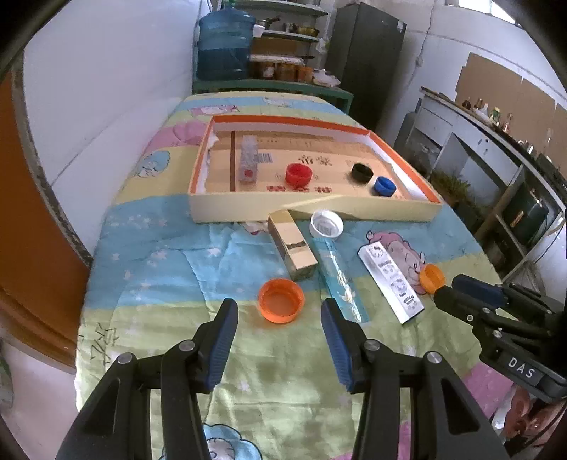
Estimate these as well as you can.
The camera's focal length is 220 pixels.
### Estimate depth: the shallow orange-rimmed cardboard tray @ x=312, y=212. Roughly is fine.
200 mm

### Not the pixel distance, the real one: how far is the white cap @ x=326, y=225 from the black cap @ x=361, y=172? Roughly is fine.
125 mm

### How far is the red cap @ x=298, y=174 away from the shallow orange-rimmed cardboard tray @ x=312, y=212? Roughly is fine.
75 mm

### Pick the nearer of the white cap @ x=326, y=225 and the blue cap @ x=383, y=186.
the white cap

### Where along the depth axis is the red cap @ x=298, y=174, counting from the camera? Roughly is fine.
250 mm

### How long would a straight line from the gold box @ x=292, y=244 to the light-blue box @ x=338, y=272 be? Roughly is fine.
42 mm

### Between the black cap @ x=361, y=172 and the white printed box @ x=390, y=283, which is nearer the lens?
the white printed box

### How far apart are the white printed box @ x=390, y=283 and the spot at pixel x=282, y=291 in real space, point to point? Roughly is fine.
89 mm

